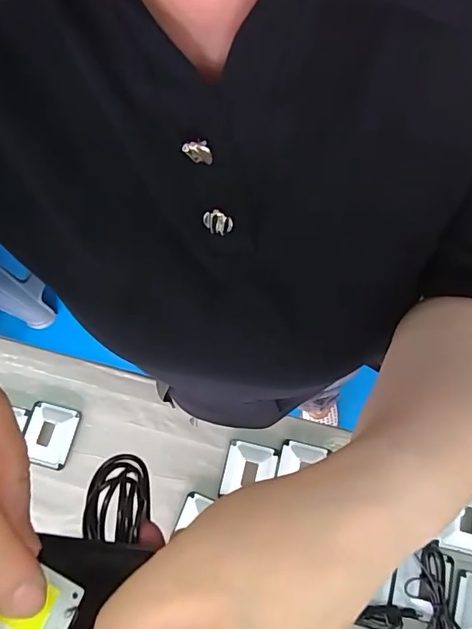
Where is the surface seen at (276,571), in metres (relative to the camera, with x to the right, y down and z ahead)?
(0.012, 0.074, 0.129)

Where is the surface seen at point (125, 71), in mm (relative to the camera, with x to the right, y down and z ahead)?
(-44, -97, 179)

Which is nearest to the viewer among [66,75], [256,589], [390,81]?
[256,589]

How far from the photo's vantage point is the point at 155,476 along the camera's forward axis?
614 millimetres

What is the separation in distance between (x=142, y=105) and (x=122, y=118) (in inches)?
0.44

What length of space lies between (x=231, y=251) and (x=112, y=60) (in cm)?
9.6

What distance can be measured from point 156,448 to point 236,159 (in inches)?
20.16

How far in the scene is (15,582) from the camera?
0.136 metres

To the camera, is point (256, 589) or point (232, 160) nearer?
point (256, 589)

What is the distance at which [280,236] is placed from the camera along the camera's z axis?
21.8cm

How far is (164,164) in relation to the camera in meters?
0.202

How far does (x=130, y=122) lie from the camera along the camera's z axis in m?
0.193

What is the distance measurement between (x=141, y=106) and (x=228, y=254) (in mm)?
77

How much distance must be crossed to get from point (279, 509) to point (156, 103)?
0.532ft

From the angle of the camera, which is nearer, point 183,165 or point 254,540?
point 254,540

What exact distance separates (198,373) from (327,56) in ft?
0.658

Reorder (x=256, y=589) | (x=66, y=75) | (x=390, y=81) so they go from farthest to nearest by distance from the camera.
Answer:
(x=66, y=75) → (x=390, y=81) → (x=256, y=589)

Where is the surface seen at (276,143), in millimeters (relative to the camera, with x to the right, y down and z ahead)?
(17, -72, 189)

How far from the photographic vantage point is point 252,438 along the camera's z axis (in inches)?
24.02

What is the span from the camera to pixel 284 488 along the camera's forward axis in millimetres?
147

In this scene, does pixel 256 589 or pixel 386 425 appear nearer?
pixel 256 589

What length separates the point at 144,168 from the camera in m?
0.205

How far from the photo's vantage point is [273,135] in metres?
0.188
